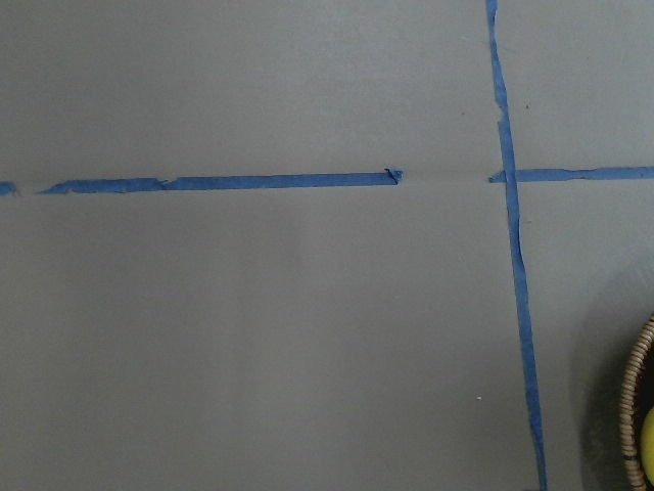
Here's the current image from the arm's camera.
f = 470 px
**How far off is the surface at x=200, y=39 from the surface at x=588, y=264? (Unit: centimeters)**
34.8 centimeters

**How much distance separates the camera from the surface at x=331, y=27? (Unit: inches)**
14.8 inches

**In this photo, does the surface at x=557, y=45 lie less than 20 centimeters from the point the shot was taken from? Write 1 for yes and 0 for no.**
0

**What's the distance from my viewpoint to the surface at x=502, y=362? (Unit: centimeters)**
35.3 centimeters

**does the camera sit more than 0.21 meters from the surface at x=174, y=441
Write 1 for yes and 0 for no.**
1

